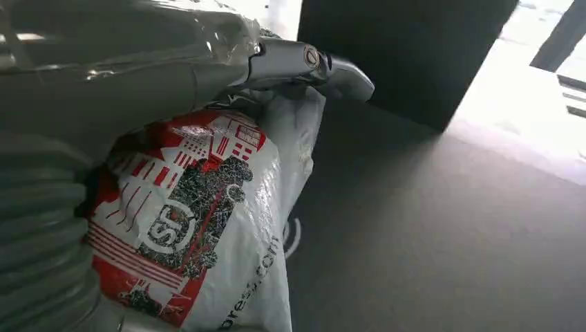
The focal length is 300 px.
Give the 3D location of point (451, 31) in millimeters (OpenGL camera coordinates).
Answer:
(96, 85, -184)

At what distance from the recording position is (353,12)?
0.688ft

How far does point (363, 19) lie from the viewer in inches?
8.20

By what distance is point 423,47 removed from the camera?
0.650ft

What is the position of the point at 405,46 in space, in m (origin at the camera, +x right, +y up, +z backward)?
(0.075, 0.084, -0.204)

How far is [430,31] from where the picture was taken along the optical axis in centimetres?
19.0

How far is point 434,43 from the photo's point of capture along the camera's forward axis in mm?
193

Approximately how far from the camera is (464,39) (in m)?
0.18

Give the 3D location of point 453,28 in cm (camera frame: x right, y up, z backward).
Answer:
(9.7, 8.6, -18.2)

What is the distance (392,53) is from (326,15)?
5.7cm

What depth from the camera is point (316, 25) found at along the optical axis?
22.9 centimetres

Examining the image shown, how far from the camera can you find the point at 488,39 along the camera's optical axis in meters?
0.18

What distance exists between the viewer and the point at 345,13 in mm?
213
